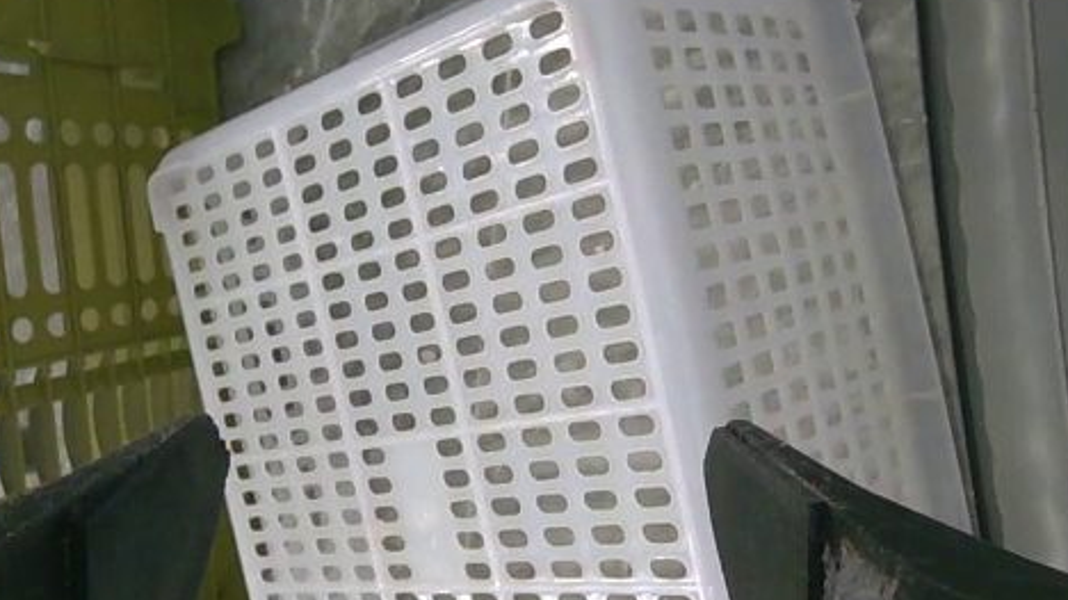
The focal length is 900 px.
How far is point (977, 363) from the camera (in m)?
0.23
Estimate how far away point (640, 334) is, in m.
0.22
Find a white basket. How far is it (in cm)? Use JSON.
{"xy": [580, 226], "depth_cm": 22.8}
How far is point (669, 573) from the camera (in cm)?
22.9
